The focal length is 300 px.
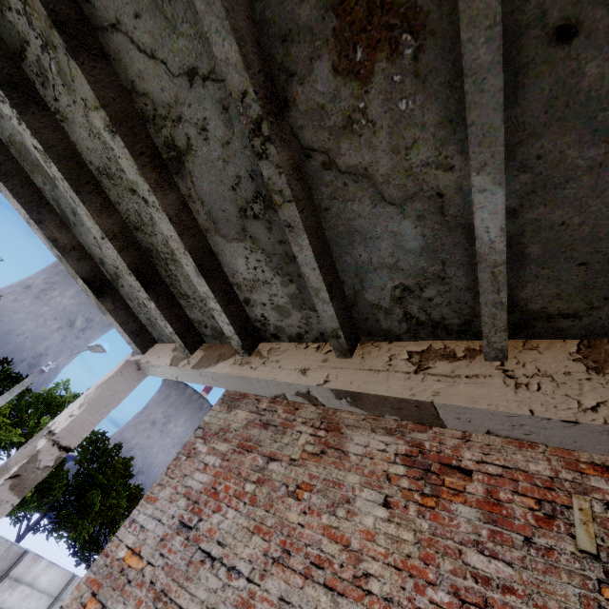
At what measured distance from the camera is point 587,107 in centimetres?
159

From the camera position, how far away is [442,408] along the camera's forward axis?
7.48ft

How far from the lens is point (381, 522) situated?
7.95 feet

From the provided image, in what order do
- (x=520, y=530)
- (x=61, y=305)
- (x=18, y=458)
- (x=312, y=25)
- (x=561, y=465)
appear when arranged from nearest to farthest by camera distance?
(x=312, y=25)
(x=520, y=530)
(x=561, y=465)
(x=18, y=458)
(x=61, y=305)

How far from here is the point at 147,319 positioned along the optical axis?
446 centimetres

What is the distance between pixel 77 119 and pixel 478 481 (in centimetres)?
468

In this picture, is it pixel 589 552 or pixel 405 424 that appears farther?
pixel 405 424

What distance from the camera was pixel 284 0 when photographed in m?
1.78

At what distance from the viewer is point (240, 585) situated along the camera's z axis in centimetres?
240

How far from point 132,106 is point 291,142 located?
143 centimetres

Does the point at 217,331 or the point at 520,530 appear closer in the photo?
the point at 520,530

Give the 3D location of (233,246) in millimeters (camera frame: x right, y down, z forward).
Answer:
(-708, -575, 3041)

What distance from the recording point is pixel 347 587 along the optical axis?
2172 mm

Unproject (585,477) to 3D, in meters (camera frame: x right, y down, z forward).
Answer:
(2.05, 1.26, 2.22)

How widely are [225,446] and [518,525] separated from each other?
2.83m

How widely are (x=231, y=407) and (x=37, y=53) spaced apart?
402 cm

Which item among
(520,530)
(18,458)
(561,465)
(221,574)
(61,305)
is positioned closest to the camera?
(520,530)

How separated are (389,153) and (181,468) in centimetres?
386

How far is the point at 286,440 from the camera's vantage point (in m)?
3.37

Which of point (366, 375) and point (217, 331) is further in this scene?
point (217, 331)

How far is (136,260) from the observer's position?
348 cm

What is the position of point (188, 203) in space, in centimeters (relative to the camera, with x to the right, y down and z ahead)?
(-111, -97, 292)

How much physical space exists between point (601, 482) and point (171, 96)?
4260 millimetres
